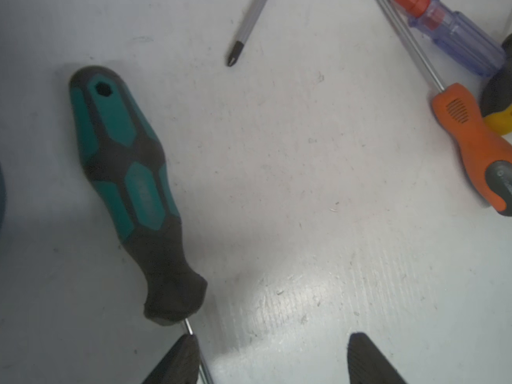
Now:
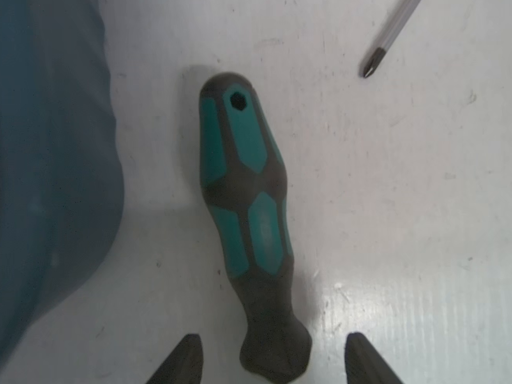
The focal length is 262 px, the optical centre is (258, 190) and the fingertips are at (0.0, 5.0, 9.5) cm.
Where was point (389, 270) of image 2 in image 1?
[274, 222]
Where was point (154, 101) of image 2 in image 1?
[28, 99]
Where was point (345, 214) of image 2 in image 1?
[230, 181]
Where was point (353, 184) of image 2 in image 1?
[233, 155]
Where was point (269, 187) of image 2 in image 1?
[143, 158]
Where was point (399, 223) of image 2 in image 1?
[277, 183]
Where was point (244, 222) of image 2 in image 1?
[123, 189]
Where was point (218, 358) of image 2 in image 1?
[129, 325]
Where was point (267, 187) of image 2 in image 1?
[140, 158]
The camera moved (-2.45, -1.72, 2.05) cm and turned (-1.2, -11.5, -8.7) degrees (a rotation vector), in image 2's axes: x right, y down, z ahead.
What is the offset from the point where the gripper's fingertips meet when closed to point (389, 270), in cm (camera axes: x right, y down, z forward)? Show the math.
Match in image 1: (274, 222)
Lens distortion: small
With the camera's turn undone = (274, 222) rotated by (1.2, 11.5, 8.7) degrees = (323, 224)
Parallax in x = 323 - 389 = -66 px
Pixels from centre = 323 - 258 = 65 px
Depth = (focal length × move right - pixels from centre × move ahead) / parallax = (262 × (-2.45) - 65 × 2.05) / (-66) = (-641.9 - 133.25) / (-66) = -775.15 / (-66) = 11.7 cm
Right of the camera ≈ 5.8 cm
Down from the camera ≈ 3.3 cm
From the fingertips = (right, down, depth) - fingertips = (5.8, 3.3, 11.7) - (0.0, 5.0, 9.5) = (5.8, -1.7, 2.2) cm
Between the fingers? no
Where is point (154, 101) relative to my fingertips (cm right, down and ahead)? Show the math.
Match in image 1: (28, 99)
Lens distortion: small
With the camera's turn undone = (28, 99) rotated by (1.2, 11.5, 8.7) degrees = (120, 79)
Parallax in x = 120 - 154 = -34 px
Pixels from centre = 120 - 258 = -138 px
Depth = (focal length × move right - pixels from centre × move ahead) / parallax = (262 × (-2.45) - (-138) × 2.05) / (-34) = (-641.9 - (-282.9)) / (-34) = -359 / (-34) = 10.6 cm
Right of the camera ≈ -4.3 cm
Down from the camera ≈ -3.4 cm
From the fingertips = (right, down, depth) - fingertips = (-4.3, -3.4, 10.6) - (0.0, 5.0, 9.5) = (-4.3, -8.4, 1.1) cm
Between the fingers? no
